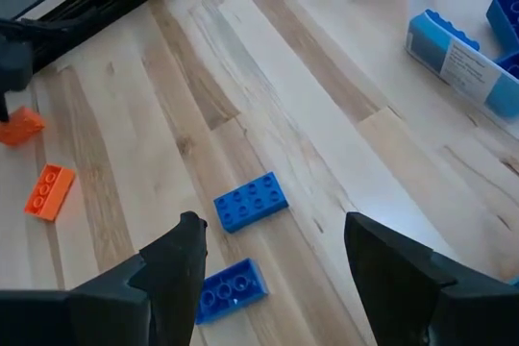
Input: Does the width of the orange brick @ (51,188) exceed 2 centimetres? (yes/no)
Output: yes
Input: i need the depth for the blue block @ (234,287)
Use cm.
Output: about 26.5 centimetres
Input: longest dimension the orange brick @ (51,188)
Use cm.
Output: about 6.5 centimetres
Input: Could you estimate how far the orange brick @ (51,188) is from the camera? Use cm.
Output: about 37.3 centimetres
